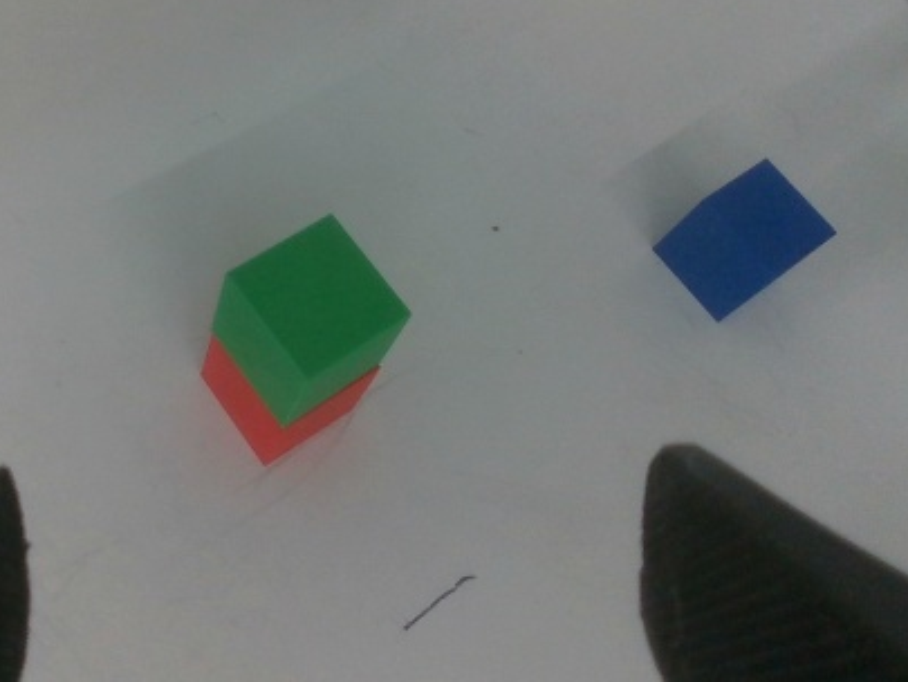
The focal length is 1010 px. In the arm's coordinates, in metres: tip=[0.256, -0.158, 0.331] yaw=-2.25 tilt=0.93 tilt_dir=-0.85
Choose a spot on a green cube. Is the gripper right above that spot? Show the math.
Green cube: at (312, 308)
Spot straight below the gripper: below the image
Error right in the image ≈ 0.038 m
Error up in the image ≈ 0.140 m
Image right, in the arm's axes = (cos(yaw), sin(yaw)) = (cos(-2.25), sin(-2.25)) = (-0.628, -0.778)
Image up, in the arm's axes = (-sin(yaw), cos(yaw)) = (0.778, -0.628)
Move = error right · image right + error up · image up = 0.038 · (-0.628, -0.778) + 0.140 · (0.778, -0.628) = (0.085, -0.117) m
New position = tip + move = (0.256, -0.158) + (0.085, -0.117) = (0.341, -0.275) m
Distance to move = √(0.085² + (-0.117)²) = 0.145 m
Lined up (within 0.02 m)? 0.145 ≥ 0.02, so no
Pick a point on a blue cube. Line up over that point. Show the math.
Blue cube: at (740, 241)
Spot straight below the gripper: below the image
Error right in the image ≈ 0.261 m
Error up in the image ≈ 0.230 m
Image right, in the arm's axes = (cos(yaw), sin(yaw)) = (cos(-2.25), sin(-2.25)) = (-0.628, -0.778)
Image up, in the arm's axes = (-sin(yaw), cos(yaw)) = (0.778, -0.628)
Move = error right · image right + error up · image up = 0.261 · (-0.628, -0.778) + 0.230 · (0.778, -0.628) = (0.015, -0.347) m
New position = tip + move = (0.256, -0.158) + (0.015, -0.347) = (0.271, -0.505) m
Distance to move = √(0.015² + (-0.347)²) = 0.347 m
Lined up before moving (within 0.02 m)? 0.347 ≥ 0.02, so no
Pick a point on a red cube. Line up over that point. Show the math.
Red cube: at (261, 407)
Spot straight below the gripper: below the image
Error right in the image ≈ 0.030 m
Error up in the image ≈ 0.131 m
Image right, in the arm's axes = (cos(yaw), sin(yaw)) = (cos(-2.25), sin(-2.25)) = (-0.628, -0.778)
Image up, in the arm's axes = (-sin(yaw), cos(yaw)) = (0.778, -0.628)
Move = error right · image right + error up · image up = 0.030 · (-0.628, -0.778) + 0.131 · (0.778, -0.628) = (0.083, -0.106) m
New position = tip + move = (0.256, -0.158) + (0.083, -0.106) = (0.339, -0.264) m
Distance to move = √(0.083² + (-0.106)²) = 0.135 m
Lined up before moving (within 0.02 m)? 0.135 ≥ 0.02, so no
